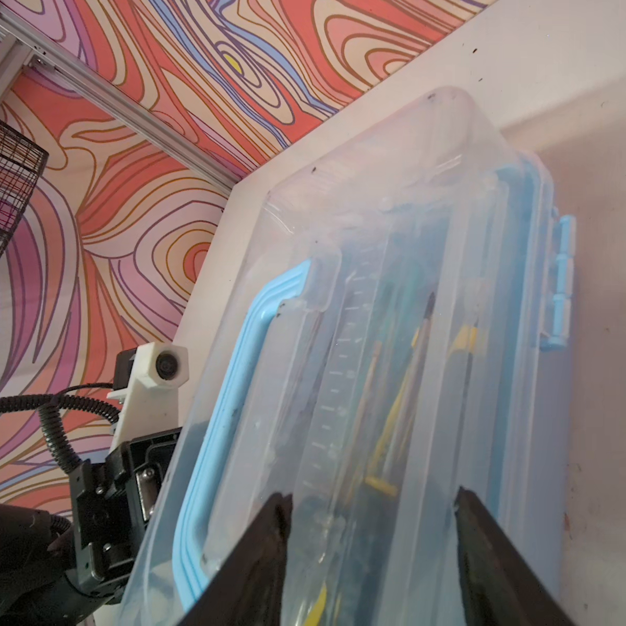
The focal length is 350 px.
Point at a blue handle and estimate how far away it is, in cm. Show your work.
Location: (286, 285)
Endpoints: (179, 594), (281, 274)
Size in the image = √((281 − 179)² + (594 − 274)²) = 336 px
Actual size ≈ 13.9 cm
Distance from the camera = focal length × actual size ÷ size in the image = 350 × 13.9 ÷ 336 = 14.5 cm
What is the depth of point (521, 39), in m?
0.299
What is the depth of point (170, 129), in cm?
72.2
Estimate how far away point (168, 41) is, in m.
0.545
